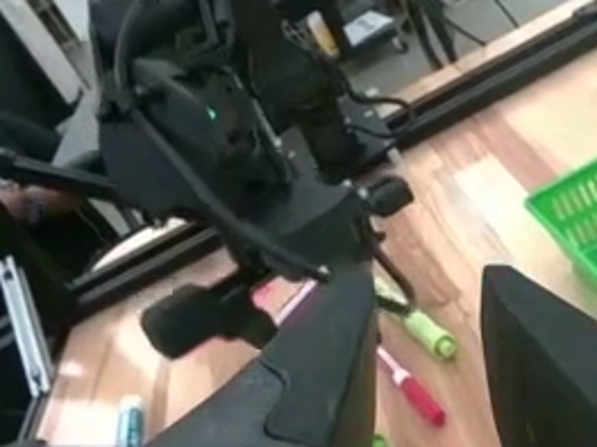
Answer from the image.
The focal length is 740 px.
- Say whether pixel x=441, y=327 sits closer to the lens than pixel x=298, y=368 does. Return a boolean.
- False
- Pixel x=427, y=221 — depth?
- 0.665 metres.
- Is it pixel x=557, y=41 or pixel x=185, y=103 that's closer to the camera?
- Pixel x=185, y=103.
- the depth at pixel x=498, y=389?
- 0.095 metres.
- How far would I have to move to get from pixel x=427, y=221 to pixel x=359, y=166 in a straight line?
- 0.159 metres.
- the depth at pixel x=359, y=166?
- 0.804 metres.
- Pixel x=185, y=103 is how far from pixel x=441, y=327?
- 0.269 metres.
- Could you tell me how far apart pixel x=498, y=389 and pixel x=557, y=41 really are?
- 0.793 metres.
